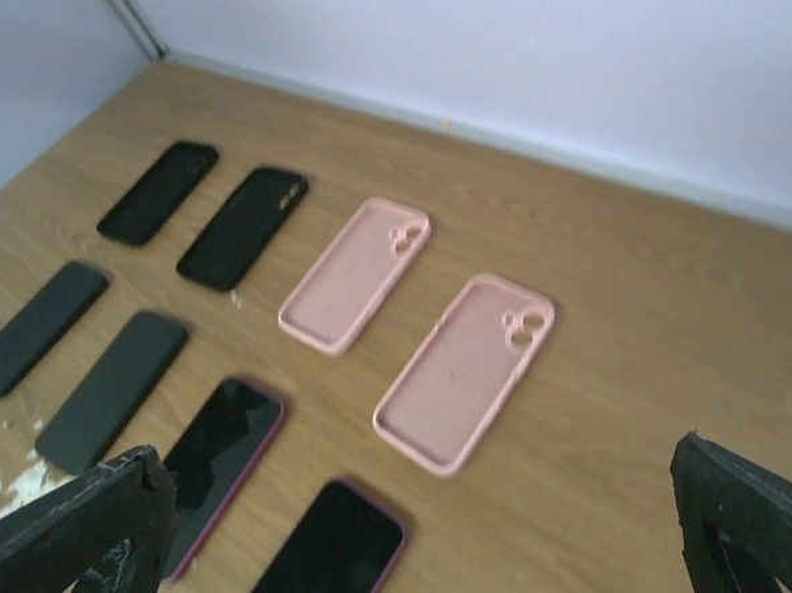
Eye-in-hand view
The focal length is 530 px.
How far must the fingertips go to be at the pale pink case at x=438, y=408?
Estimated at 296 millimeters.
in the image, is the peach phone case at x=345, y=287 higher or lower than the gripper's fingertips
In the image, the peach phone case at x=345, y=287 appears higher than the gripper's fingertips.
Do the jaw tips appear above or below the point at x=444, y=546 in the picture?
In the picture, the jaw tips are above the point at x=444, y=546.
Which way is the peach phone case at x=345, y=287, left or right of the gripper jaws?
Easy: left.
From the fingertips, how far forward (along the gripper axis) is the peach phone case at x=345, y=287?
Something like 347 millimeters.
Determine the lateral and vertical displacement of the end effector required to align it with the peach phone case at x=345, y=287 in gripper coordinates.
The gripper should go 67 millimeters to the left and 129 millimeters down.
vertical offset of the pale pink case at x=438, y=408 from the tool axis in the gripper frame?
The TCP, moving up or down in the tool frame to center on the pale pink case at x=438, y=408, needs to go 175 millimeters down.
